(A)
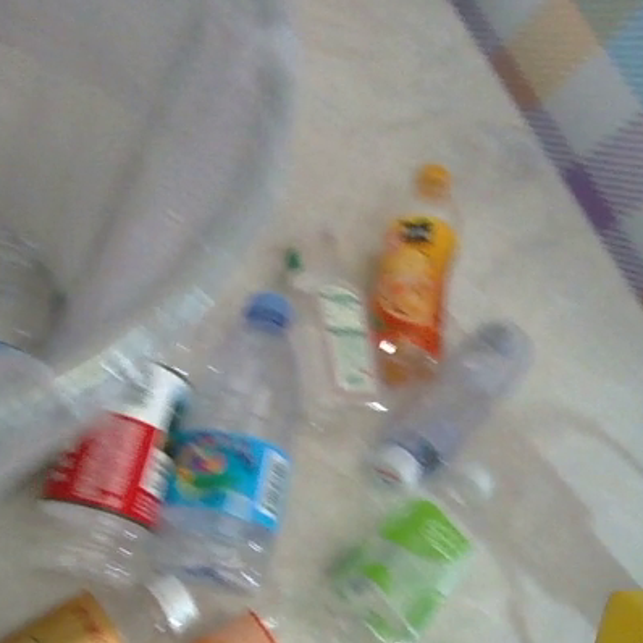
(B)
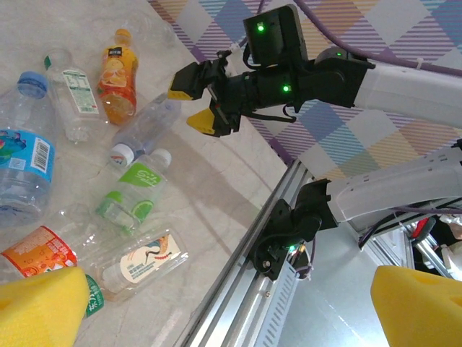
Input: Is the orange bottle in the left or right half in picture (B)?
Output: left
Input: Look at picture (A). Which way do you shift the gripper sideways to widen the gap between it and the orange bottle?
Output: left
